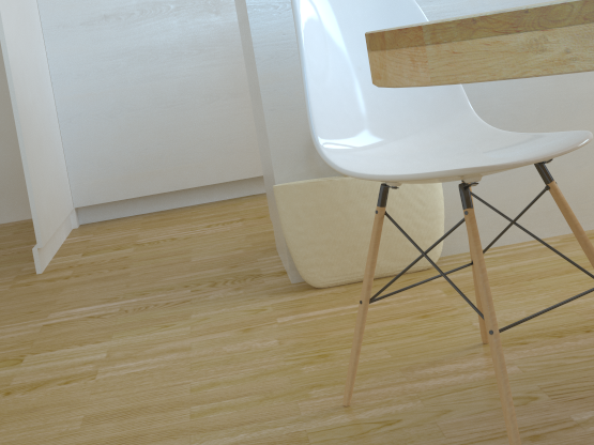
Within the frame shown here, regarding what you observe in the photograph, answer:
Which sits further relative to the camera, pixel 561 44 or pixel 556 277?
pixel 556 277

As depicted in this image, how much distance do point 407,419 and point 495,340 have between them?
0.30 meters

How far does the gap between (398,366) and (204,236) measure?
6.23 ft

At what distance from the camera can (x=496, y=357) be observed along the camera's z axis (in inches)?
63.4

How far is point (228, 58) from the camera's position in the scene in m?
4.57

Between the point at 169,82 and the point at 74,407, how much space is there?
103 inches

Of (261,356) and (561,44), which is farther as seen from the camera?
(261,356)

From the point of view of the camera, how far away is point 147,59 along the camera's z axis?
4.53 m

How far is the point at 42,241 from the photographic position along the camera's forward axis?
12.1ft

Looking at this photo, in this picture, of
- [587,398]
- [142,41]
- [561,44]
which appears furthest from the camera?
[142,41]

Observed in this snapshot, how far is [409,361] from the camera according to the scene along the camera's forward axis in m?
2.13

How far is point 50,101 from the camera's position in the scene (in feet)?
14.4

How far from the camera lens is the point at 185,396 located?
7.00 ft

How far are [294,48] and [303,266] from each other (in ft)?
2.14

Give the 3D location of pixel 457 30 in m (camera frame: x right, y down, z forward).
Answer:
(0.16, -0.19, 0.95)

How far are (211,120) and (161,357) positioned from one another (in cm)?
234

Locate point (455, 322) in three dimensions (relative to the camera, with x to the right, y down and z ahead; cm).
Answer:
(38, 24, 234)

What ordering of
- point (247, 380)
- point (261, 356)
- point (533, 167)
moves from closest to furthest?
point (247, 380) → point (261, 356) → point (533, 167)

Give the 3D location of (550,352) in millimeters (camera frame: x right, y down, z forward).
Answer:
(532, 269, 2054)

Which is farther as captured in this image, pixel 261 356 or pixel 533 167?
pixel 533 167

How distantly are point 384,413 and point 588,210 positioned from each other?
141 centimetres

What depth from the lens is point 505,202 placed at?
2.97 m

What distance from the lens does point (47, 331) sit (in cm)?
284
